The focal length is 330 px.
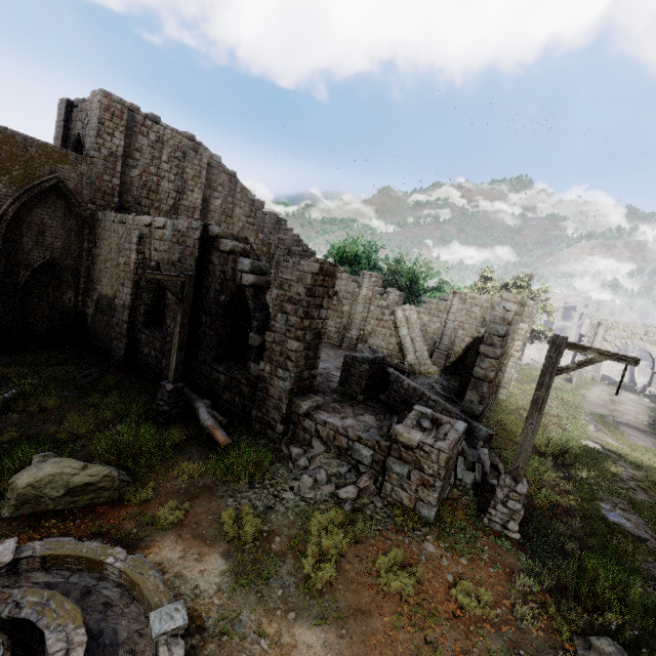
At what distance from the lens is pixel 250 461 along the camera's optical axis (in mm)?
8109

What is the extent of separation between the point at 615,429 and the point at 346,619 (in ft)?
61.2

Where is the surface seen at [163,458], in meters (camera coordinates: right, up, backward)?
(-4.25, -3.38, -8.48)

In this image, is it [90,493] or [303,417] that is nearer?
[90,493]

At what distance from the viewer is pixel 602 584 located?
20.7ft

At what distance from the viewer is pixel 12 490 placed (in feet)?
20.1

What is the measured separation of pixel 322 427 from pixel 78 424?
6.95 meters

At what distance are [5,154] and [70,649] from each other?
18903mm

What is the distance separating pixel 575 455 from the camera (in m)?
12.9

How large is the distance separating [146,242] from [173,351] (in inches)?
283

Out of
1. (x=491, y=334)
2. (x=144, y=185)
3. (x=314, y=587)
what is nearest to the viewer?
(x=314, y=587)

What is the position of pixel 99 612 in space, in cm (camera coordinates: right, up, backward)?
(-303, -378, -436)

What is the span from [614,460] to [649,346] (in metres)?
24.8

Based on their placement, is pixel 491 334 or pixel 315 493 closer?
pixel 315 493

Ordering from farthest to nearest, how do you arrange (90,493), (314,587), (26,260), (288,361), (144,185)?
(144,185)
(26,260)
(288,361)
(90,493)
(314,587)

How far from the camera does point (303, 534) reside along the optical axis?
6406 mm

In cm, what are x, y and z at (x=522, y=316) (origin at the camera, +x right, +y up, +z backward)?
(1109, 67, -1873)

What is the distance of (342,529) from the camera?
22.7 feet

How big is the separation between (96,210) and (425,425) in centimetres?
1958

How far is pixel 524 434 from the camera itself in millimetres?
7664

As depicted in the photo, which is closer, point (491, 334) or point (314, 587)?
point (314, 587)

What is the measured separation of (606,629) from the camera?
578 cm

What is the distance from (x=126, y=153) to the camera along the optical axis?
60.1ft
